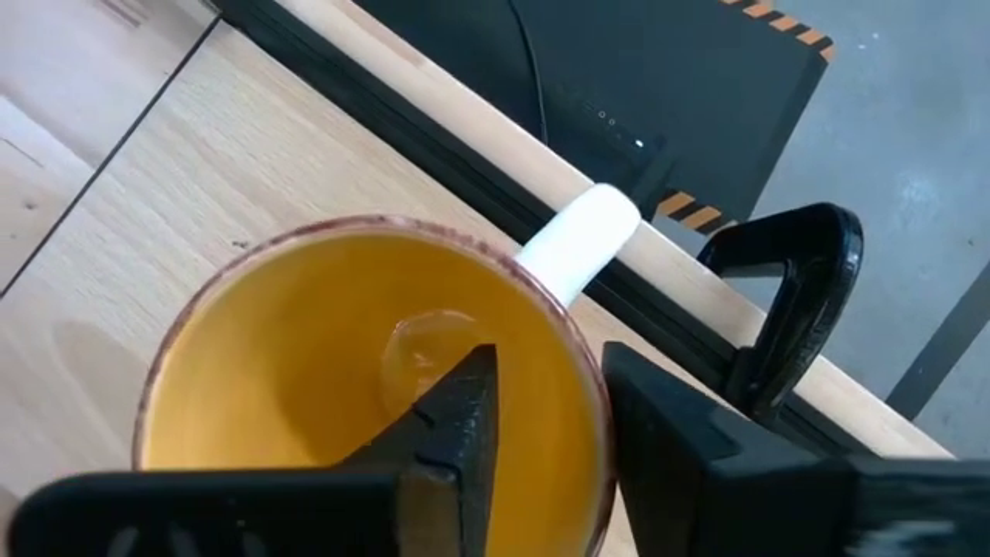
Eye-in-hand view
Which way should the wrist shift in the image, right or left, to go from hovering above the yellow-lined mug to hovering above the handle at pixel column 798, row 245? Right
Someone told to hand over the right one of the handle and the yellow-lined mug, as seen in this photo, gives the handle. Was that wrong? No
If someone wrongly assumed the handle and the yellow-lined mug were equally far from the camera, would they overestimate or underestimate how big the yellow-lined mug is compared with the handle? Overestimate
